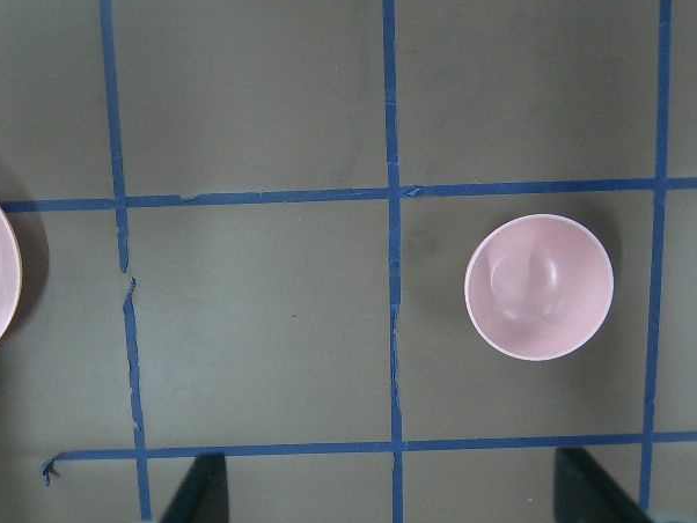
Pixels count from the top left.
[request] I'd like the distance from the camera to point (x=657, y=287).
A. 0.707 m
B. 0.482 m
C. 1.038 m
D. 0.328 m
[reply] B. 0.482 m
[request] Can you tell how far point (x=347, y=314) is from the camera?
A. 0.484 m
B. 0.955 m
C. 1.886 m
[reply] A. 0.484 m
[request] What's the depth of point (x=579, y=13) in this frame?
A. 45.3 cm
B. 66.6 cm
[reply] A. 45.3 cm
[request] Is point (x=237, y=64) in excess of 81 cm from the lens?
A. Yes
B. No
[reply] B. No
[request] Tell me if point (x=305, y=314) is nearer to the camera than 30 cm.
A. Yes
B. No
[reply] B. No
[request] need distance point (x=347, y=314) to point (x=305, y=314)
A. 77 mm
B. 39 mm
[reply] B. 39 mm
